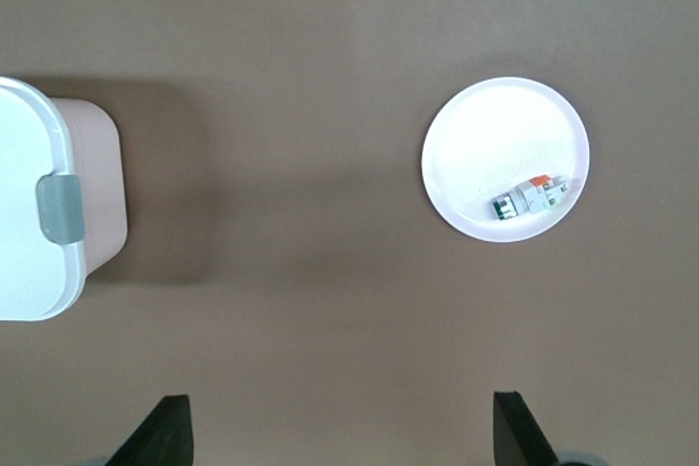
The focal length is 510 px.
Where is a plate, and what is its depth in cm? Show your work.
Pixel: (507, 131)
Opposite edges: (421, 159), (588, 159)
Apparent size = 588 − 421 = 167 px
Real size ≈ 18.6 cm
Depth = focal length × real size ÷ apparent size = 510 × 18.6 ÷ 167 = 56.8 cm
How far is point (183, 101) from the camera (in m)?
0.597
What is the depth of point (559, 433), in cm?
66.3
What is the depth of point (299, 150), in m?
0.601
